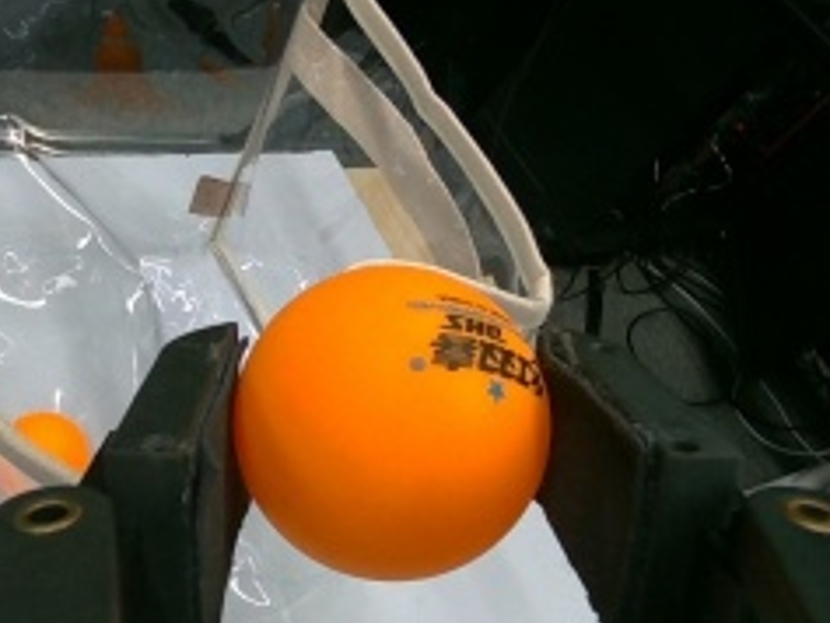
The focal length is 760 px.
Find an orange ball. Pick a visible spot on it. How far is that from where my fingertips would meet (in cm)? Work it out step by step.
Where the fingertips would meet: pixel (384, 400), depth ≈ 11.2 cm
Orange ball: pixel (390, 404), depth ≈ 8.2 cm
Ahead = object depth − fingertip depth = 8.2 − 11.2 = -3.0 cm
Right of the fingertips ≈ -0.2 cm
Down from the fingertips ≈ -0.2 cm
Straight-line distance = √(ahead² + right² + down²) = √((-3.0)² + (-0.2)² + (-0.2)²) = 3.0 cm
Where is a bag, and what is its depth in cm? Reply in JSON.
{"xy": [61, 134], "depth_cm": 40.9}
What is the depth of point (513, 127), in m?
1.507
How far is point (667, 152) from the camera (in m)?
1.604
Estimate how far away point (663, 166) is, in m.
1.635
